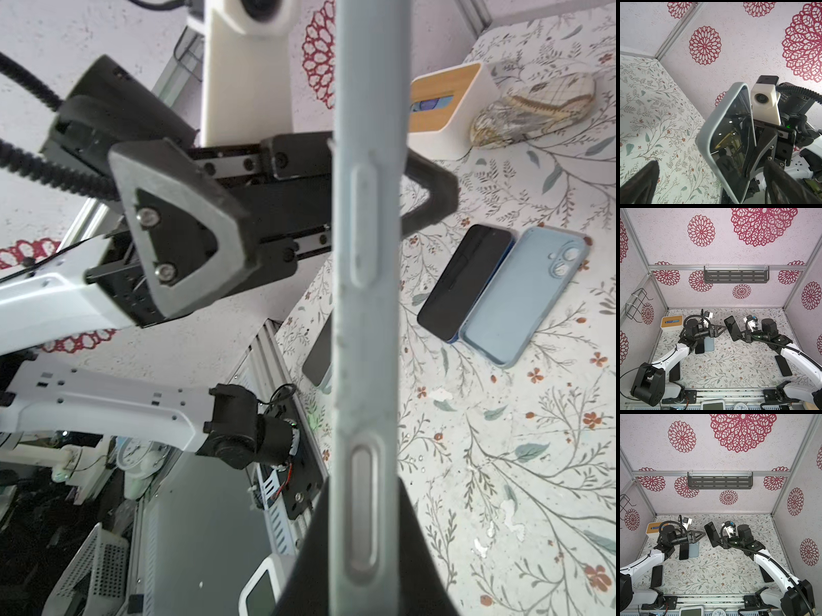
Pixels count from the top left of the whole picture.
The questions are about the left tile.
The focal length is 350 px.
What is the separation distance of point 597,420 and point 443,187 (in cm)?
25.1

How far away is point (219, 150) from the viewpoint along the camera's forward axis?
7.12 inches

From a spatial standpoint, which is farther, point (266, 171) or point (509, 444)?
point (509, 444)

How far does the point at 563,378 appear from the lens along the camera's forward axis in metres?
0.282

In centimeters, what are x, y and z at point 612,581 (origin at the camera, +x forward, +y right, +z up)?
(21.2, 21.3, -18.0)

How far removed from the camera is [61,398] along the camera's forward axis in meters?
0.408

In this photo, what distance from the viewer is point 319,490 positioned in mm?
467

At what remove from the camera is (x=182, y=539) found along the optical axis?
0.712 meters

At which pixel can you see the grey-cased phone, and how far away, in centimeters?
(363, 319), 5.1 centimeters

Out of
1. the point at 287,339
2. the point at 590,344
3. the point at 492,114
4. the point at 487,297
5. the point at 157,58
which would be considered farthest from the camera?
the point at 287,339

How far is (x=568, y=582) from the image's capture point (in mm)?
231

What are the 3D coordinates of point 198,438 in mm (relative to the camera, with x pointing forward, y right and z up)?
(452, -128, -148)

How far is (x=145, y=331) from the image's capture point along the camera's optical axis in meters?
0.749

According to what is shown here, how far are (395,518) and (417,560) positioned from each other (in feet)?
0.061

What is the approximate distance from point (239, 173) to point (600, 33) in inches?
21.23

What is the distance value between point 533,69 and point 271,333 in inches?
25.32

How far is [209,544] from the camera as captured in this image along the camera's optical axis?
0.630 meters

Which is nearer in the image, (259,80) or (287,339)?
(259,80)
